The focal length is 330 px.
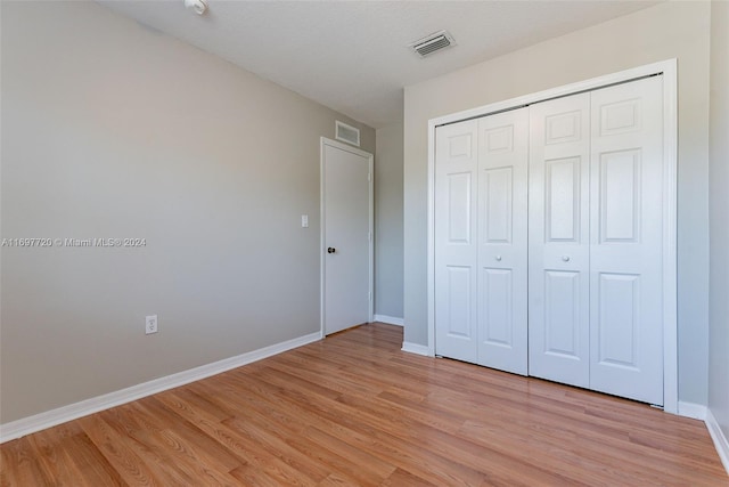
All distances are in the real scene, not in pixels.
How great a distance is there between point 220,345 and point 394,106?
9.20 ft

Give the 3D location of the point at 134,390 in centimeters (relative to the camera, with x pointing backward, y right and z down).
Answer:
(-212, -146, 94)

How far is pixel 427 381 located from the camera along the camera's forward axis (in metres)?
2.37

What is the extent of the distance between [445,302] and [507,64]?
1.91 meters

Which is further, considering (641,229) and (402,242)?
(402,242)

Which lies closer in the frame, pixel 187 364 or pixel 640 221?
pixel 640 221

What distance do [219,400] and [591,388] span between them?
2399 millimetres

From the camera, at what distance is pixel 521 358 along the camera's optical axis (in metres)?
2.46

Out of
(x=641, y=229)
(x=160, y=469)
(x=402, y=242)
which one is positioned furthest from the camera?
(x=402, y=242)

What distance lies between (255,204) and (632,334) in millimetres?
2850

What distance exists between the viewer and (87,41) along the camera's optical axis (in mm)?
1942

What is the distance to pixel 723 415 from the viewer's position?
1.52 meters

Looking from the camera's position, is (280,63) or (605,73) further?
(280,63)

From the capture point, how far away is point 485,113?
2598mm

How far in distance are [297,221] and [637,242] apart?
2.61 m

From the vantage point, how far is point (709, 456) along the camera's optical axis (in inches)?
59.9

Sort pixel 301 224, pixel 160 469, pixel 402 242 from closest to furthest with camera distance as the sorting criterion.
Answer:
pixel 160 469, pixel 301 224, pixel 402 242

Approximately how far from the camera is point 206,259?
8.28ft

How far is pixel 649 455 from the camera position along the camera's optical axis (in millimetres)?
1535

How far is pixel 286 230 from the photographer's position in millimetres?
3127

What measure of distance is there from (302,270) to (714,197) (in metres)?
2.92

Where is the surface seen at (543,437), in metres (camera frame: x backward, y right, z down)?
(-1.68, 0.91, 0.98)

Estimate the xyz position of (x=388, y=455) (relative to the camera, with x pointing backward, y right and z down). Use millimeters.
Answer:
(-1548, 114, 984)
